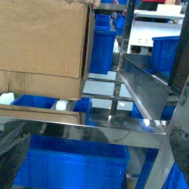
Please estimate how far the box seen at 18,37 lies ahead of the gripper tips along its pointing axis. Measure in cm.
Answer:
25.8
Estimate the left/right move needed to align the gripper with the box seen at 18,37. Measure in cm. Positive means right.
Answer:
-13.9
